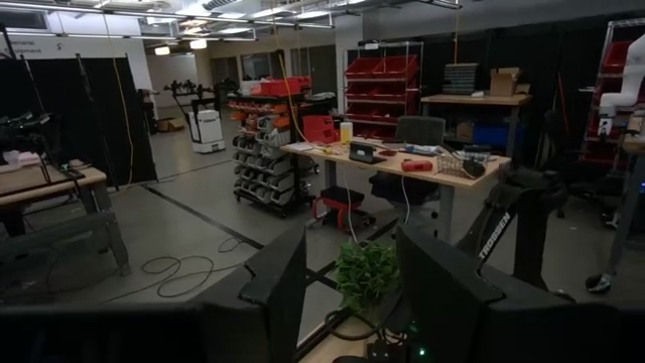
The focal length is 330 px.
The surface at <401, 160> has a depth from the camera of 244 cm.
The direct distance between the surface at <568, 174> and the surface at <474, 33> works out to 250 cm.
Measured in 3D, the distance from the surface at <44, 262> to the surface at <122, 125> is 182 cm.
